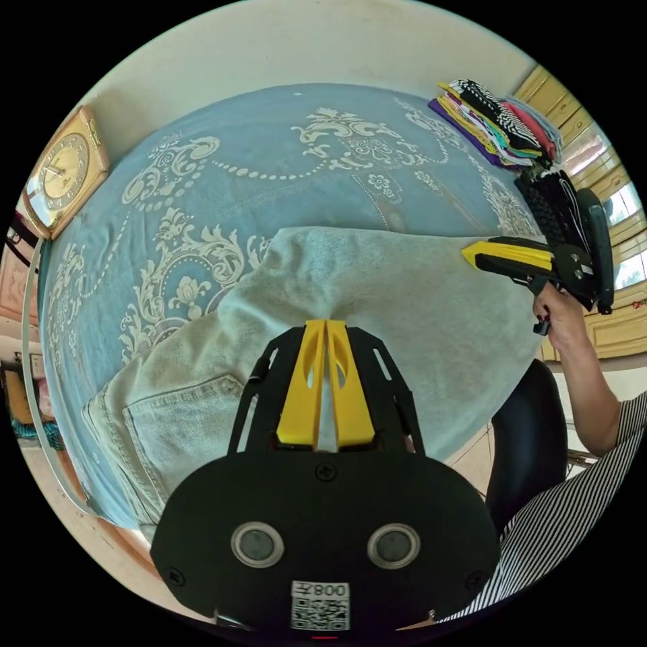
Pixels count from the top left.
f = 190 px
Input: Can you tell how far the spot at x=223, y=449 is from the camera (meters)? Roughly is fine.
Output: 0.14 m.
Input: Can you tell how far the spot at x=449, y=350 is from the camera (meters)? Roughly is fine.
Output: 0.18 m.
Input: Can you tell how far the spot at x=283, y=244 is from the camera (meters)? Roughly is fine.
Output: 0.17 m.
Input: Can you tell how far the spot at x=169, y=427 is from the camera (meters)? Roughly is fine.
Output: 0.12 m.
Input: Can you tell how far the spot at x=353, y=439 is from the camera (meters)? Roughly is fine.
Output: 0.06 m.
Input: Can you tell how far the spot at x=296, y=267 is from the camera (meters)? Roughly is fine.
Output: 0.17 m.
